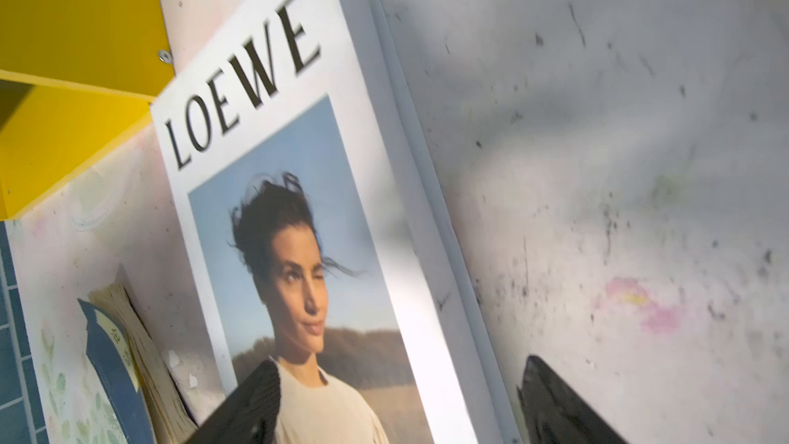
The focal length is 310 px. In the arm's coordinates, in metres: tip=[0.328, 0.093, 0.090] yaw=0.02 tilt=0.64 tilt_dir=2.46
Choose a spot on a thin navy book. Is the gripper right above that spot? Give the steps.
Thin navy book: at (115, 362)
Where the gripper would land: (434, 327)
Error right in the picture ≈ -0.398 m
Error up in the picture ≈ -0.142 m
Picture right, in the arm's axes = (cos(yaw), sin(yaw)) = (cos(0.02), sin(0.02)) = (1.000, 0.020)
Picture up, in the arm's axes = (-sin(yaw), cos(yaw)) = (-0.020, 1.000)
Move = error right * picture right + error up * picture up = -0.398 * (1.000, 0.020) + (-0.142) * (-0.020, 1.000) = (-0.395, -0.150) m
New position = tip + move = (0.328, 0.093) + (-0.395, -0.150) = (-0.067, -0.057) m
Distance to move = sqrt((-0.395)^2 + (-0.150)^2) = 0.423 m
Lined up (within 0.02 m)? 0.423 >= 0.02, so no
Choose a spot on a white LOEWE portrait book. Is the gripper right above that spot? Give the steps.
White LOEWE portrait book: at (305, 243)
Where the gripper would land: (434, 327)
Error right in the picture ≈ -0.067 m
Error up in the picture ≈ 0.025 m
Picture right, in the arm's axes = (cos(yaw), sin(yaw)) = (cos(0.02), sin(0.02)) = (1.000, 0.020)
Picture up, in the arm's axes = (-sin(yaw), cos(yaw)) = (-0.020, 1.000)
Move = error right * picture right + error up * picture up = -0.067 * (1.000, 0.020) + 0.025 * (-0.020, 1.000) = (-0.068, 0.024) m
New position = tip + move = (0.328, 0.093) + (-0.068, 0.024) = (0.260, 0.117) m
Distance to move = sqrt((-0.068)^2 + 0.024^2) = 0.072 m
Lined up (within 0.02 m)? 0.072 >= 0.02, so no
